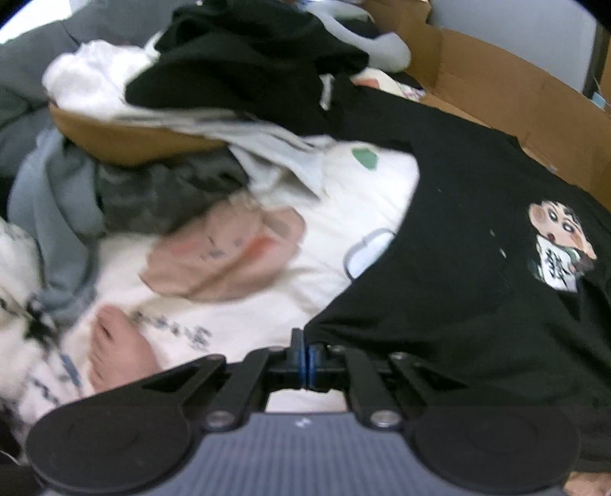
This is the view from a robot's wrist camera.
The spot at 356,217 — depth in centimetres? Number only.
35.1
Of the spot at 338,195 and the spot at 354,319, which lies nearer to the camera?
spot at 354,319
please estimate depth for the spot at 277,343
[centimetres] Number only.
26.1
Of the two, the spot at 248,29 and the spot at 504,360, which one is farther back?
spot at 248,29
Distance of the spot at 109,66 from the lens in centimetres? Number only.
24.1
